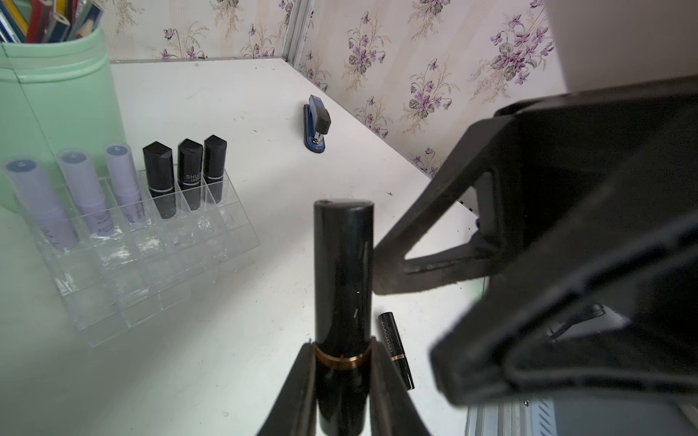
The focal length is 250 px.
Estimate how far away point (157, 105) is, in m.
0.38
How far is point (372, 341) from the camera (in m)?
0.09
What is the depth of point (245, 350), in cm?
23.6
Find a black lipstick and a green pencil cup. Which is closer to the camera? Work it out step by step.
Black lipstick: pixel (190, 149), depth ≈ 22.2 cm
Green pencil cup: pixel (59, 105), depth ≈ 17.3 cm
Compare the depths: 17.3 < 22.2
Closer to the camera: green pencil cup
